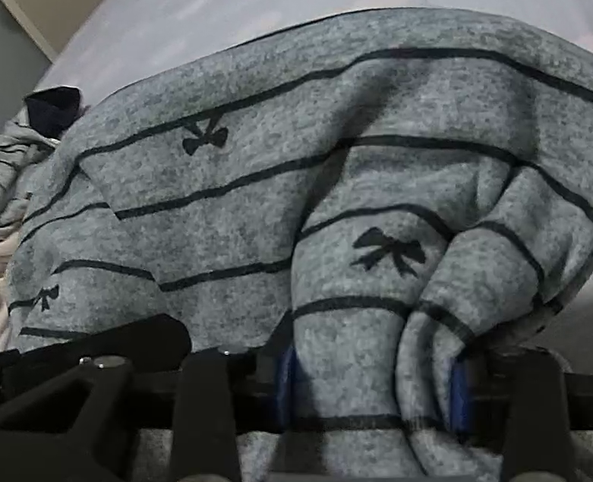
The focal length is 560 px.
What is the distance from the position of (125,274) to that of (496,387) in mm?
117

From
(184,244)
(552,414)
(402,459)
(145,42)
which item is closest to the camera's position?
(552,414)

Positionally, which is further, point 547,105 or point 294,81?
point 294,81

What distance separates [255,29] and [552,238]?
24.68 inches

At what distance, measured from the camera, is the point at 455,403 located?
0.091 meters

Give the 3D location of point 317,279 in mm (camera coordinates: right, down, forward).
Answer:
(4, 8, 122)

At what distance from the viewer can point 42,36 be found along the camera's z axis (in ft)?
6.563

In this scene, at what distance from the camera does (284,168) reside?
136 mm

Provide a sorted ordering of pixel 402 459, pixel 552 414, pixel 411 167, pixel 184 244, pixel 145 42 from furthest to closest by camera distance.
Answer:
pixel 145 42, pixel 184 244, pixel 411 167, pixel 402 459, pixel 552 414

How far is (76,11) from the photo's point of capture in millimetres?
2289

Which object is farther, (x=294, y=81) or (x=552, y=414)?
(x=294, y=81)

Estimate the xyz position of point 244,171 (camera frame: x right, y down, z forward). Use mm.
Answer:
(-13, -17, 142)

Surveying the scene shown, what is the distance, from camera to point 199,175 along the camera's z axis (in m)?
0.150

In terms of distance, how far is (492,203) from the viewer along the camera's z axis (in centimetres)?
11.2

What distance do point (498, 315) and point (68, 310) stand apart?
0.127 metres

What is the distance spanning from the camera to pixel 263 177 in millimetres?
139

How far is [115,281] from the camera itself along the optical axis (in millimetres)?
168

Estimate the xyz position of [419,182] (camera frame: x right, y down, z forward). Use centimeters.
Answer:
(2.6, -1.2, 11.8)

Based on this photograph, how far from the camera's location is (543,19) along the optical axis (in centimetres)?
39.2

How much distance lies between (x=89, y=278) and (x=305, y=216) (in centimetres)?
7.7

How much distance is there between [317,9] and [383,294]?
569 mm

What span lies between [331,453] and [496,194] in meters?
0.062
